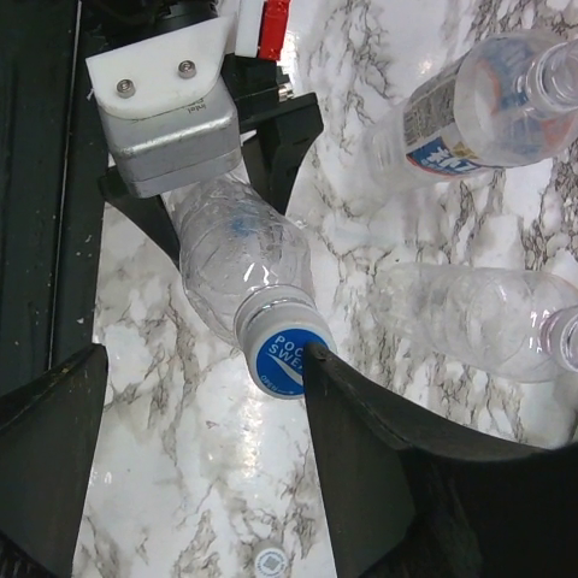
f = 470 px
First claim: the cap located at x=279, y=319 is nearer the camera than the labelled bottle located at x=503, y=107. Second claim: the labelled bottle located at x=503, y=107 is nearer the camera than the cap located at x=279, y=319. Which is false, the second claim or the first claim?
the second claim

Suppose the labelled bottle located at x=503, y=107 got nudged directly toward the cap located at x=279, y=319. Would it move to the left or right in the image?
left

